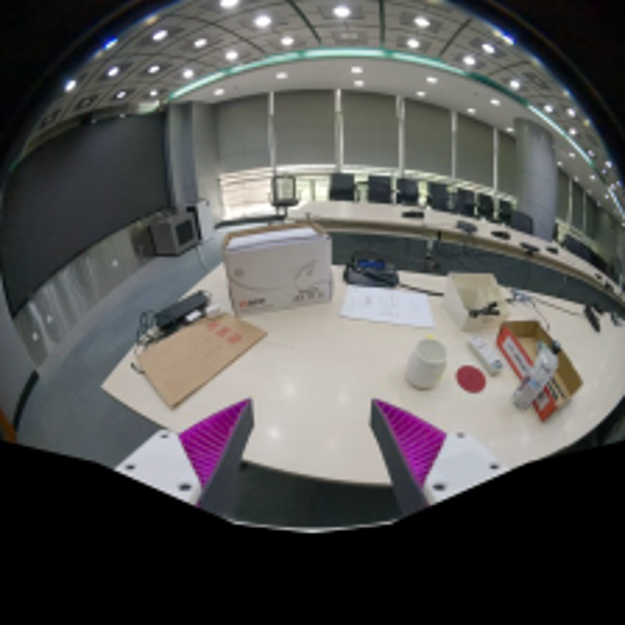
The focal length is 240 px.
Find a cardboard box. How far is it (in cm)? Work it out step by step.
Location: (288, 266)
Endpoints: (226, 275), (331, 260)
Span in pixels = √((331 − 226)² + (275 − 260)²) = 106 px
Real span ≈ 31.4 cm
Distance = focal length × real span ÷ span in pixels = 240 × 31.4 ÷ 106 = 71.1 cm
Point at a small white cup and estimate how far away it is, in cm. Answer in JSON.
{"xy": [433, 352], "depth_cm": 51.8}
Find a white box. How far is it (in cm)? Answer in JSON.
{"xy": [464, 291], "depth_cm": 69.0}
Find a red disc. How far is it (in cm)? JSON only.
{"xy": [470, 378], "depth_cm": 50.4}
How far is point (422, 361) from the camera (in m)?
0.465
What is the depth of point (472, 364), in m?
0.544
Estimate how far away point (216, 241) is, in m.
4.099
